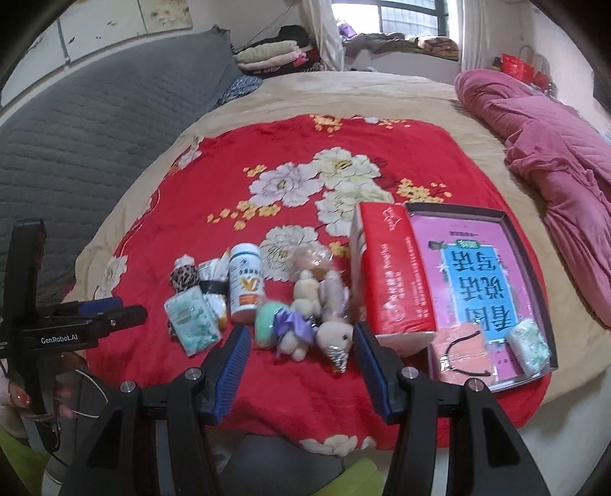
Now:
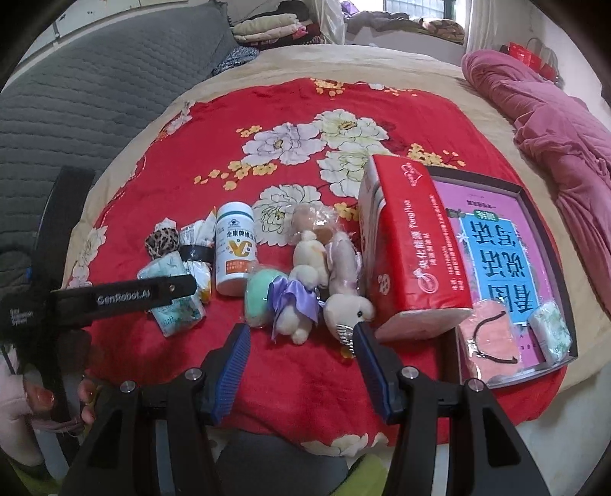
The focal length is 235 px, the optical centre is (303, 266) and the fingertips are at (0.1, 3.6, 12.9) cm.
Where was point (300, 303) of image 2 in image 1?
[298, 329]
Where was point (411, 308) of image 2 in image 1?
[381, 332]
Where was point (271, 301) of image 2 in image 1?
[275, 328]
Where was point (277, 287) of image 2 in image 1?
[280, 317]
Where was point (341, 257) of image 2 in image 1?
[330, 293]
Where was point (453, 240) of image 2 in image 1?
[423, 275]
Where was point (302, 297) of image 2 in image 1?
[299, 324]
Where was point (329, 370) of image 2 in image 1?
[322, 381]
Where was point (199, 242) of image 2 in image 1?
[216, 278]
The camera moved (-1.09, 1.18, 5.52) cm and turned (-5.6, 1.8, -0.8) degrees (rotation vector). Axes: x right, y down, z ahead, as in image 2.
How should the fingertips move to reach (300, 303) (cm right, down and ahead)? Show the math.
Same point in image 1: (298, 329)
Lens distortion: too large to triangulate
Depth by eye ≈ 18.2 cm
Right of the camera = (x - centre x) * depth / focal length = (300 - 303) * 18.2 / 235 = -0.2 cm
Down from the camera = (y - centre y) * depth / focal length = (303 - 266) * 18.2 / 235 = 2.9 cm
Offset = (right, down, depth) - fingertips = (-0.2, 2.9, 18.2) - (0.1, 3.6, 12.9) = (-0.3, -0.7, 5.3) cm
If I closed now, would that point be between the fingertips? no
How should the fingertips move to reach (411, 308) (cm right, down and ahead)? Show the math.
Same point in image 1: (381, 332)
Lens distortion: too large to triangulate
Depth by eye ≈ 14.4 cm
Right of the camera ≈ 7.3 cm
Down from the camera ≈ 2.8 cm
Offset = (right, down, depth) - fingertips = (7.3, 2.8, 14.4) - (0.1, 3.6, 12.9) = (7.2, -0.8, 1.5) cm
If I closed now, would that point be between the fingertips? no
